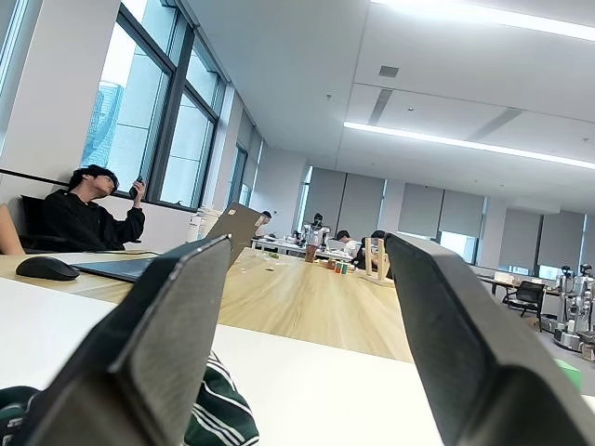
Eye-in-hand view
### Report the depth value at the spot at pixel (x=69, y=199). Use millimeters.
1571 millimeters

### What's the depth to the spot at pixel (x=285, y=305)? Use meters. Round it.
0.75 meters

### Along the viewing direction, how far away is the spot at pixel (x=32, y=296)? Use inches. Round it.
15 inches

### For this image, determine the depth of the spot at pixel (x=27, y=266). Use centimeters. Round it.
48 centimeters

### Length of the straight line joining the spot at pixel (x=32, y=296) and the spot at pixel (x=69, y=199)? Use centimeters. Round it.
155 centimeters

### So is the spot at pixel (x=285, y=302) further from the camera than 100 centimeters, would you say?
No

